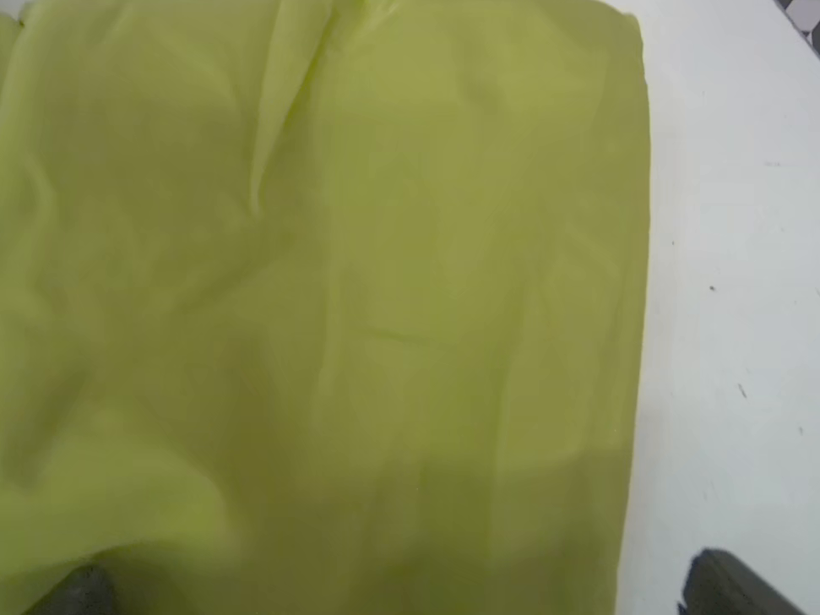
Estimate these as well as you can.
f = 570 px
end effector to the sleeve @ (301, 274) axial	2.8 in.
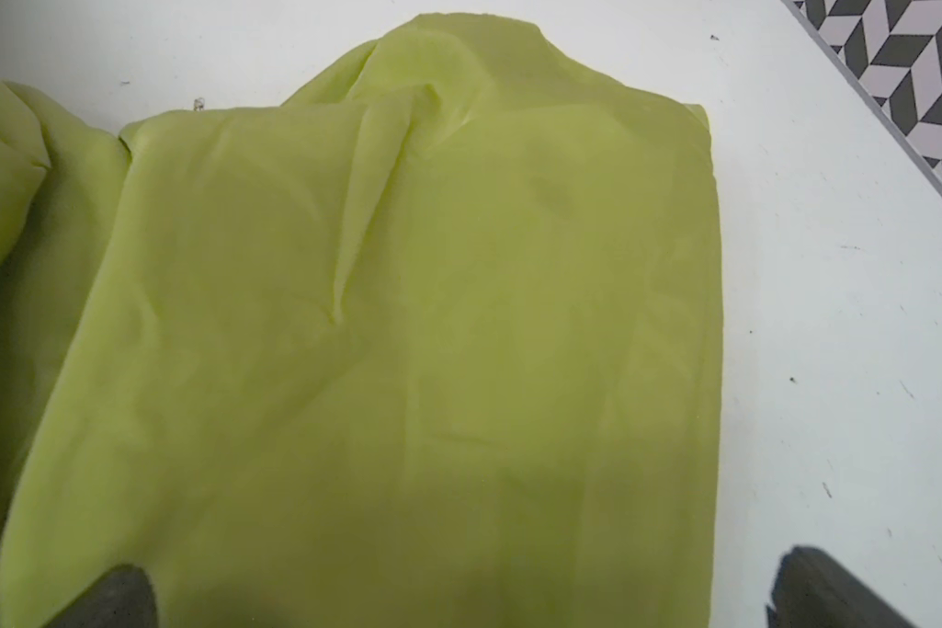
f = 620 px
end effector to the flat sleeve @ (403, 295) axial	3.5 in.
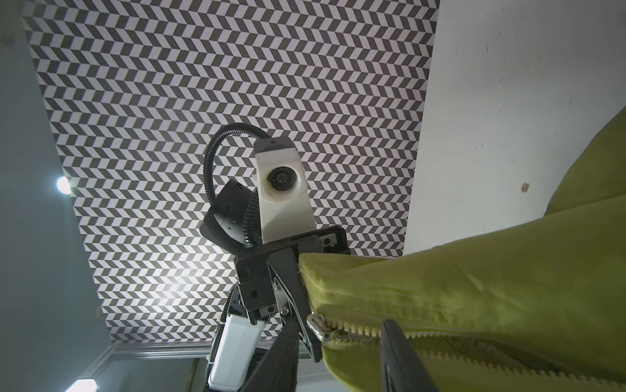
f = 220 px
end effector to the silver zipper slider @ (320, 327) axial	0.8 in.
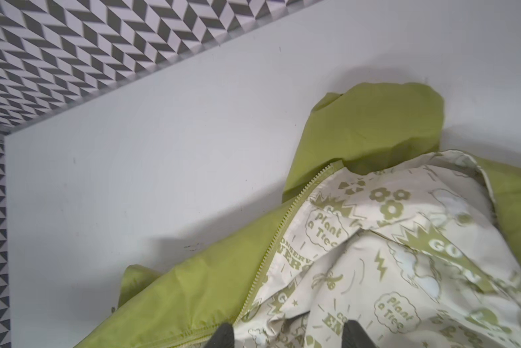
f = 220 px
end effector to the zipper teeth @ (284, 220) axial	5.5 in.
